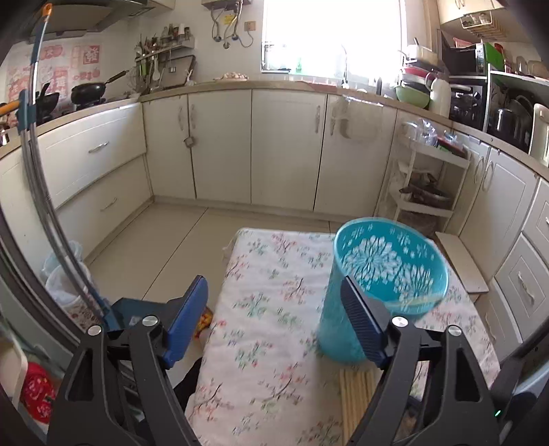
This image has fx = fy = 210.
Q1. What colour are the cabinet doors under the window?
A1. White or off-white

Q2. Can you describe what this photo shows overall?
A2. The photo shows a kitchen with pale cabinets along the walls and a counter holding pans, utensils and appliances. In front is a table with a patterned cloth and a teal basket on it. Black gripper parts reach in from the bottom edge.

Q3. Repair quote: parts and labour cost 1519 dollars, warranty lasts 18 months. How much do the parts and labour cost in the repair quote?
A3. 1519 dollars

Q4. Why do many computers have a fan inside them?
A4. The fan moves air over hot parts to keep them from overheating.

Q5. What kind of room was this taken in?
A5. A kitchen

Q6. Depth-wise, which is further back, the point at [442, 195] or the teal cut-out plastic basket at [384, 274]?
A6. point at [442, 195]

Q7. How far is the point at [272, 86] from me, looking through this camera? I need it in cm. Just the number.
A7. 86.8

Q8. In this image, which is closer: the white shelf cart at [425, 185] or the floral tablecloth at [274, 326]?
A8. floral tablecloth

